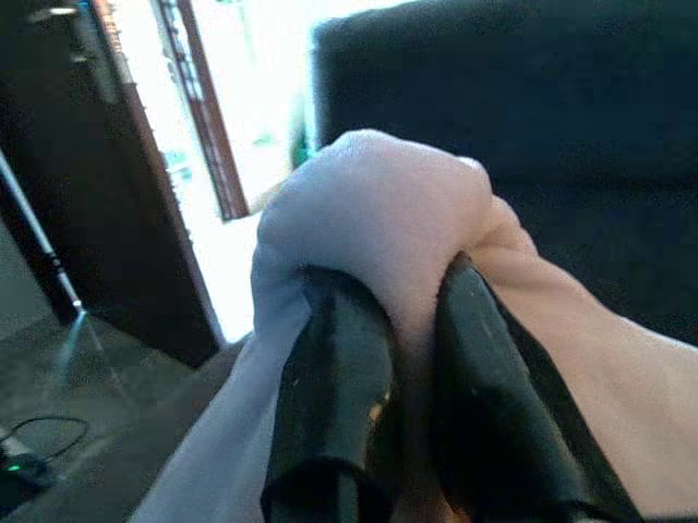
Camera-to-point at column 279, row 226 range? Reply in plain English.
The depth of the point at column 279, row 226 is 0.088 metres.

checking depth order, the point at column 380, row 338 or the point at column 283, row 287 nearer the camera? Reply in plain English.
Weighing the point at column 380, row 338 against the point at column 283, row 287 for camera distance, the nearer is the point at column 380, row 338.

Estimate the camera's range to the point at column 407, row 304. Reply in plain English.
The camera sees the point at column 407, row 304 at a depth of 0.068 metres.

